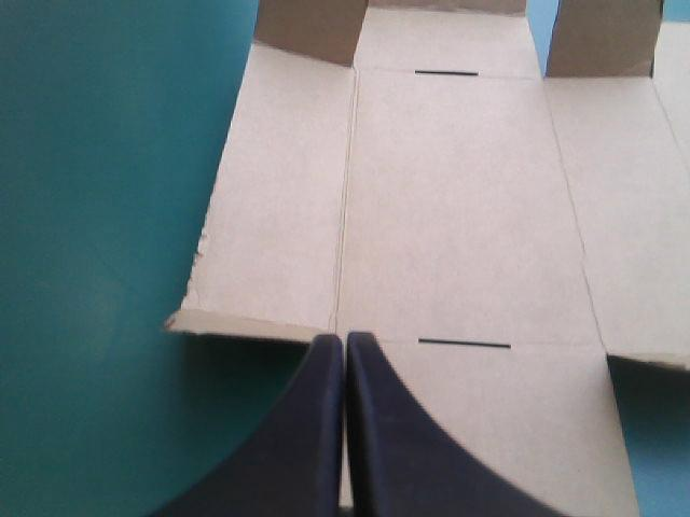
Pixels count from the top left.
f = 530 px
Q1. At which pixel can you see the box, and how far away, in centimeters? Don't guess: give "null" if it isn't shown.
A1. (x=453, y=205), 39.7 centimeters

